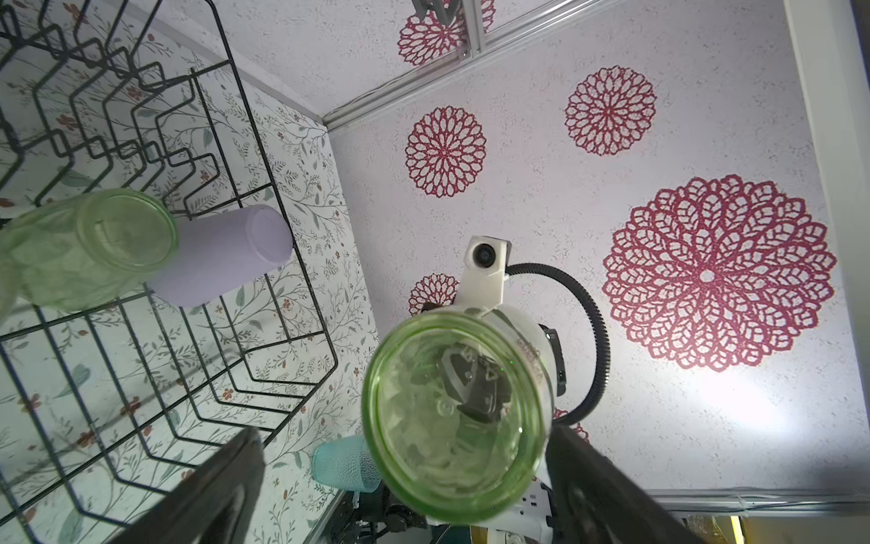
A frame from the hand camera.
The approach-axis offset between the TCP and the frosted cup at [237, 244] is 8.1 in.
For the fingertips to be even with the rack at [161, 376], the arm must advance 7.4 in.
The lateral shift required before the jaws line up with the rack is 10.4 in to the left.
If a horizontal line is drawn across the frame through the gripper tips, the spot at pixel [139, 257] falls above it.
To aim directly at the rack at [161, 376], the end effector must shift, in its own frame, down.
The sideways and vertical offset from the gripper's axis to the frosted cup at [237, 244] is 6.2 in to the left and 0.8 in down.
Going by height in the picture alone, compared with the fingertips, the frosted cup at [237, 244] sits higher.
